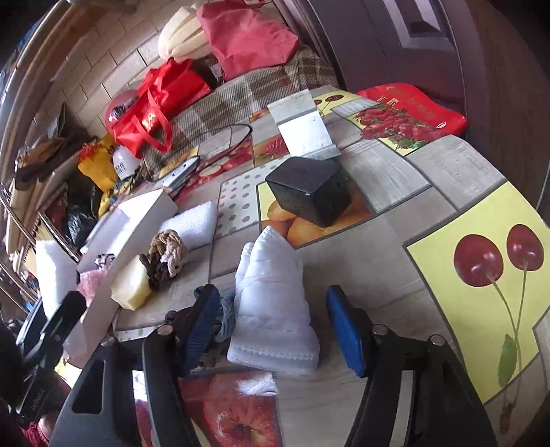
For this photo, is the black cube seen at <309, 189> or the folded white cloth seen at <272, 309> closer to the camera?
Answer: The folded white cloth is nearer.
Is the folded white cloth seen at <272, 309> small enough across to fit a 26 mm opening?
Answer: nope
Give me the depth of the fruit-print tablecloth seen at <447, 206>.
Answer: I'd say 118 mm.
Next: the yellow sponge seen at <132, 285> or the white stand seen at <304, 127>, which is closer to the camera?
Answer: Looks like the yellow sponge.
